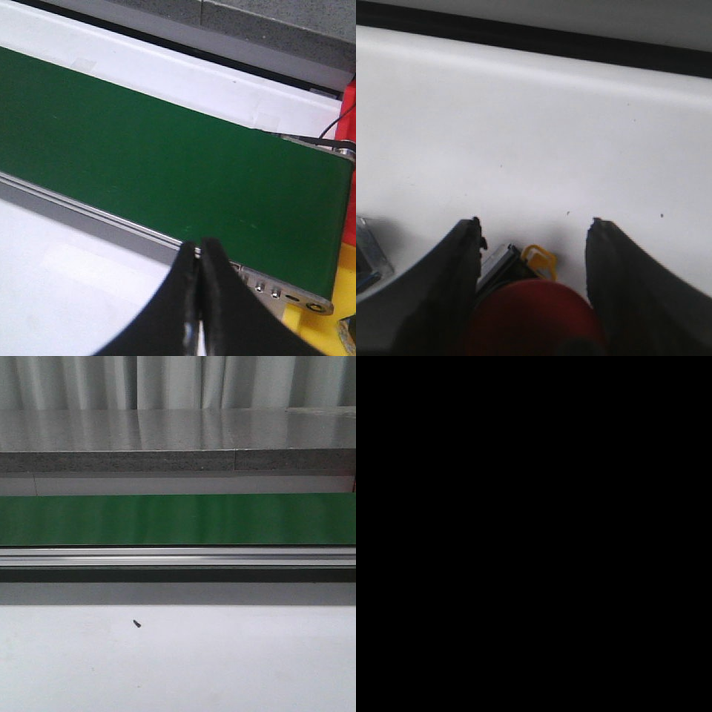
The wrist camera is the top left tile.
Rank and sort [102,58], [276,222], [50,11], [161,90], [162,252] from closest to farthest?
1. [276,222]
2. [162,252]
3. [161,90]
4. [102,58]
5. [50,11]

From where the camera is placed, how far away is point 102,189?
34.2 centimetres

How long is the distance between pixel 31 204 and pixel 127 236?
0.113 meters

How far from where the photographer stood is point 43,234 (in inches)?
15.42

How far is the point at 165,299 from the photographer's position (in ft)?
0.264

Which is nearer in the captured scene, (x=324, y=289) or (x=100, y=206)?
(x=324, y=289)

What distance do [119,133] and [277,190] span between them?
0.554ft

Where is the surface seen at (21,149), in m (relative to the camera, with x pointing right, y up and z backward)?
(-0.152, 0.028, -0.365)

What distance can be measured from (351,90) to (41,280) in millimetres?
434

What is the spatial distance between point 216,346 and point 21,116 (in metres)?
0.376

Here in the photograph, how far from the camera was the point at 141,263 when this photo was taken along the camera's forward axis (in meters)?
0.376

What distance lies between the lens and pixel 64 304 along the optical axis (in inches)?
13.92

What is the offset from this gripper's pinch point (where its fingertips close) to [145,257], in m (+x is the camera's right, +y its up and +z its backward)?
(-0.042, -0.052, -0.263)

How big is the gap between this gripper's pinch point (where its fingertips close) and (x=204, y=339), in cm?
2.5

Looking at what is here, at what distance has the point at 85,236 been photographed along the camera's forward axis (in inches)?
15.39

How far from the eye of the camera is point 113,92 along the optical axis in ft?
1.342

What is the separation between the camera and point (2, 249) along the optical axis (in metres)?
0.382

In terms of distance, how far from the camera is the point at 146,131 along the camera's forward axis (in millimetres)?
380

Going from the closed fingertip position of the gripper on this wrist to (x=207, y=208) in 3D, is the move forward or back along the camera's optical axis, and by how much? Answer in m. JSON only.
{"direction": "forward", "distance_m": 0.217}

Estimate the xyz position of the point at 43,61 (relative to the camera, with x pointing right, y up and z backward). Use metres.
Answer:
(-0.155, 0.135, -0.433)

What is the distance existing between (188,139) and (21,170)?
161 mm

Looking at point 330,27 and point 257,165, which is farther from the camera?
point 330,27

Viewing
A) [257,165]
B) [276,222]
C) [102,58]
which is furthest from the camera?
[102,58]

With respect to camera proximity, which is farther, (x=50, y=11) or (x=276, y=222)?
(x=50, y=11)

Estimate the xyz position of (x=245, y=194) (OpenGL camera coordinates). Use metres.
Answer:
(0.064, -0.015, -0.342)

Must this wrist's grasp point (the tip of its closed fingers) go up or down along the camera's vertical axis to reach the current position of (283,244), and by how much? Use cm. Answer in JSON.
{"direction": "down", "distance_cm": 2.8}

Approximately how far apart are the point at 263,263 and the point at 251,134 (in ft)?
0.455
